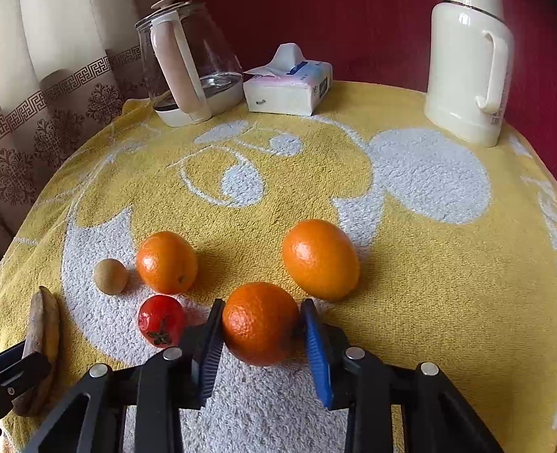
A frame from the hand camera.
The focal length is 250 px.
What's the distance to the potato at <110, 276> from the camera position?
Somewhere near 0.139 metres.

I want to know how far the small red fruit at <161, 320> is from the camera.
I'd estimate 0.112 metres.

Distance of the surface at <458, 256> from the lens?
The depth is 0.139 metres.

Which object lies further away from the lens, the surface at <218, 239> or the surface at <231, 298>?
The surface at <218, 239> is farther.

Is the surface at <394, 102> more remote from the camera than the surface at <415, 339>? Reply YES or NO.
YES

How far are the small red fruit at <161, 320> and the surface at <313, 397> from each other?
My estimate is 0.086 metres.

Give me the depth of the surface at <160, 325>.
The camera is 0.111 metres from the surface at <160, 325>.

